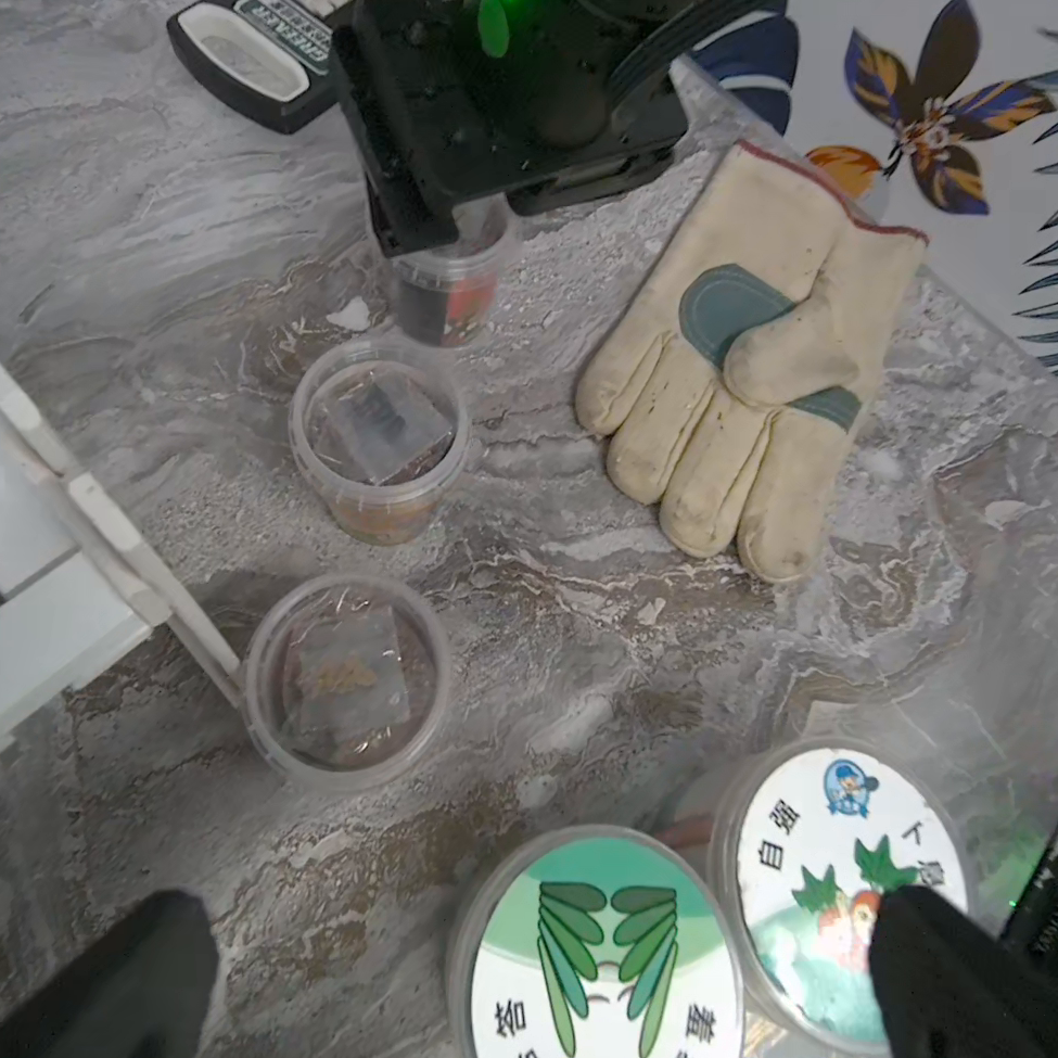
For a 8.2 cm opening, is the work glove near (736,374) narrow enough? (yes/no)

no

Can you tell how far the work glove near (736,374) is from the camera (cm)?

The distance from the camera to the work glove near (736,374) comes out to 37.1 cm.

